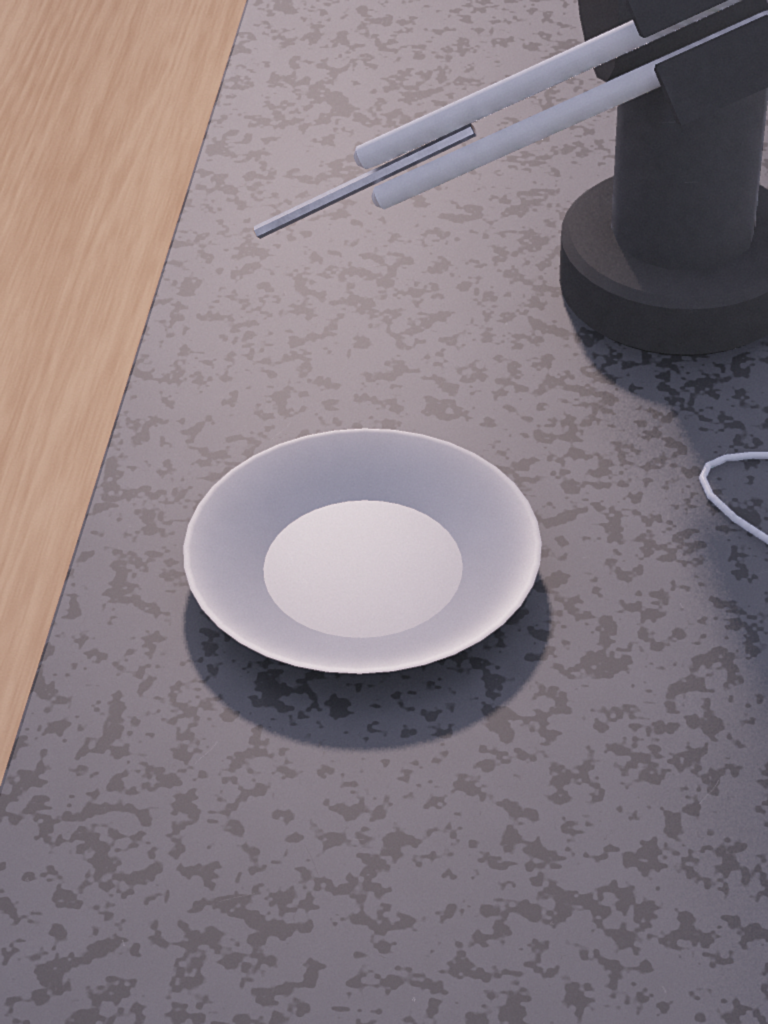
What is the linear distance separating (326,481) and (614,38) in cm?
50.0

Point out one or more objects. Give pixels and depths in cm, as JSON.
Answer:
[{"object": "plate", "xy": [362, 550], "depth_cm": 106.7}]

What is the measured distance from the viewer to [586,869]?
3.077ft

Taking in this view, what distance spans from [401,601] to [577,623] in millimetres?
75

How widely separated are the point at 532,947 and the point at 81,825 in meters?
0.184

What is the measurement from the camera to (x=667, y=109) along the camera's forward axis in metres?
1.105

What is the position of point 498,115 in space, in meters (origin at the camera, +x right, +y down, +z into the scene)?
(0.062, -0.214, 1.326)

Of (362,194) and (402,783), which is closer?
(402,783)

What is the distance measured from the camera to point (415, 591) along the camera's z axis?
1.047 metres

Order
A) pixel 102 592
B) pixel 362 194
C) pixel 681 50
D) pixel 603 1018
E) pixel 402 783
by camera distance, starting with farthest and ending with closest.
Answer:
pixel 362 194, pixel 102 592, pixel 402 783, pixel 603 1018, pixel 681 50

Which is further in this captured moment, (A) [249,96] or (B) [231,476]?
(A) [249,96]

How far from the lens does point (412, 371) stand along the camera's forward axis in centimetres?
116.4

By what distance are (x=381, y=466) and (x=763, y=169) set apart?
31.6 centimetres

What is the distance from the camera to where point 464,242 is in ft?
4.069

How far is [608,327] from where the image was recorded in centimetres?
117.0

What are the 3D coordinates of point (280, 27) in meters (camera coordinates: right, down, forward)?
(-0.059, -0.276, 1.397)

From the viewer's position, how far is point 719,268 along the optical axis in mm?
1161

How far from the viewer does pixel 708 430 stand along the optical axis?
3.701 feet
